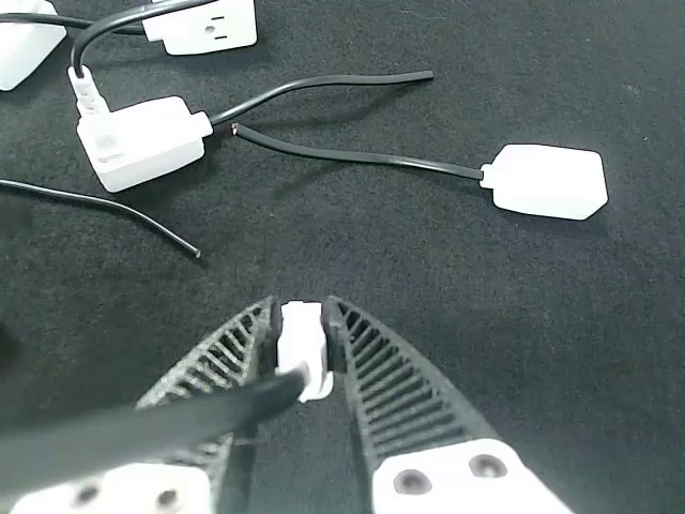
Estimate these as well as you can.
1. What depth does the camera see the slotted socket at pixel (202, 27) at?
25.1 cm, roughly.
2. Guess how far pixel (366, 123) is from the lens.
Maybe 25.3 cm.
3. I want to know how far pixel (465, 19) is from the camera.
Its depth is about 28.9 cm.
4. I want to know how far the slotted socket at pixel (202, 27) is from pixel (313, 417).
Looks like 19.9 cm.
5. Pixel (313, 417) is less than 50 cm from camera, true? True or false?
True
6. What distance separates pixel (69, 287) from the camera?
Maybe 20.8 cm.
